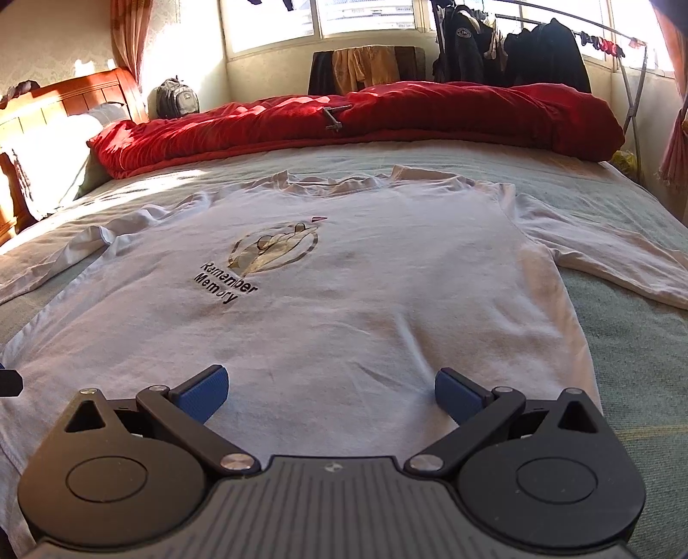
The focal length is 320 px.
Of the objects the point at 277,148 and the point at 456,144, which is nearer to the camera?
the point at 456,144

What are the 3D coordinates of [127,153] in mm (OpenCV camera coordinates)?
(-736, -508, 893)

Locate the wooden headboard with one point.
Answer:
(65, 99)

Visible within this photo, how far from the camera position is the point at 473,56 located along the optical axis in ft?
3.322

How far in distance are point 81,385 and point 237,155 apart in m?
0.755

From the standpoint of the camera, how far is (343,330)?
0.583 ft

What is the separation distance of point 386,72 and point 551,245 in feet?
5.442

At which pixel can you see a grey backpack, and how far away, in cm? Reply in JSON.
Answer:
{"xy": [176, 99], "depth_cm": 148.6}

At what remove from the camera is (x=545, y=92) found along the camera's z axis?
23.83 inches

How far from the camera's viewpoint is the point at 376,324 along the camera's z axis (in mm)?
178

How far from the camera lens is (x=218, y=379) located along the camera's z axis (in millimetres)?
124

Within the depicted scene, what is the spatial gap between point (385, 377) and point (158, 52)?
2.266m

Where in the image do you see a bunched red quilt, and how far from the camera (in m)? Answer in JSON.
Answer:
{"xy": [387, 116], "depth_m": 0.654}

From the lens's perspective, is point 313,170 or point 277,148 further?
point 277,148

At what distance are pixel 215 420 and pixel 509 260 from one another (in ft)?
0.720

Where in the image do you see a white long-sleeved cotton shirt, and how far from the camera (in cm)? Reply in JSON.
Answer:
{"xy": [344, 310], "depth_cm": 19.2}

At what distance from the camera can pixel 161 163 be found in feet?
2.839

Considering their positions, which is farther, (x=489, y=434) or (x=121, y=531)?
(x=489, y=434)

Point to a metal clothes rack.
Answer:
(631, 112)

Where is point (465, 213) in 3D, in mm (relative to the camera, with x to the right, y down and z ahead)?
(127, -79, 281)

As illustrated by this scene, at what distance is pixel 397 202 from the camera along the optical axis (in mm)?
319

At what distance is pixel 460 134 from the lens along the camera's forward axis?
63.1 centimetres
